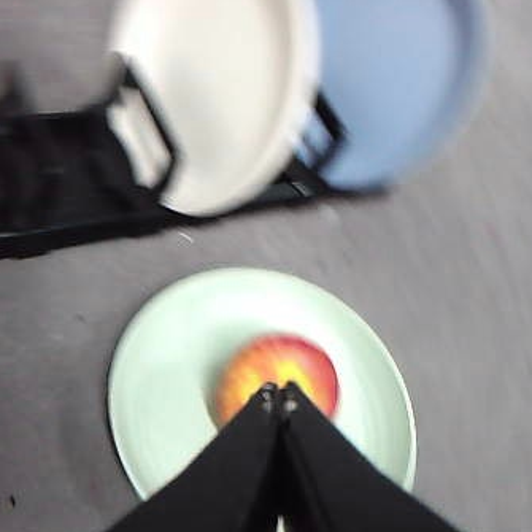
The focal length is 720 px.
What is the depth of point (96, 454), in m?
0.427
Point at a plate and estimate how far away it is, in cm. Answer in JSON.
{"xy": [399, 5], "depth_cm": 58.3}
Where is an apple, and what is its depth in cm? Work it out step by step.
Pixel: (278, 359)
Edges: (220, 381), (336, 373)
Apparent size = sqrt((336 - 220)^2 + (381 - 373)^2) = 116 px
True size: about 7.1 cm
Distance from the camera = focal length * true size / apparent size = 720 * 7.1 / 116 = 44.1 cm
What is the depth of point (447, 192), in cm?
66.8
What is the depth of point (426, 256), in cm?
61.0
